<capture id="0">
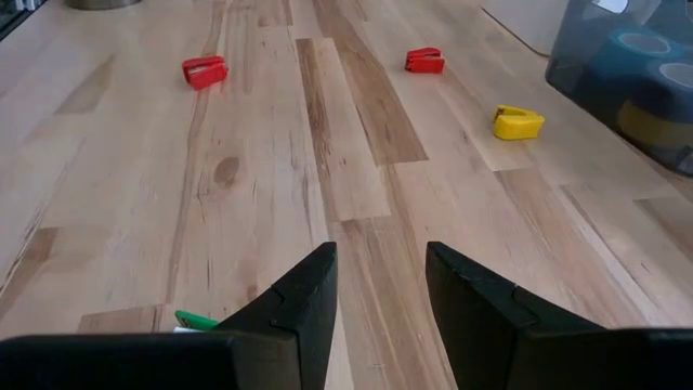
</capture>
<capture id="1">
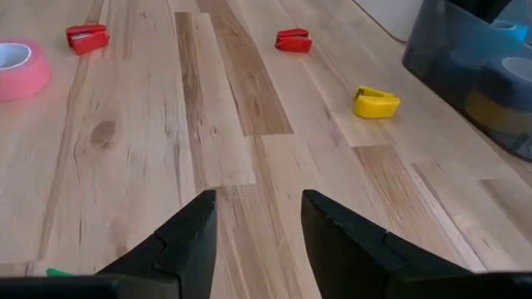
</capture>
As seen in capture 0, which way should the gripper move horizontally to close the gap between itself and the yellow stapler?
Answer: right
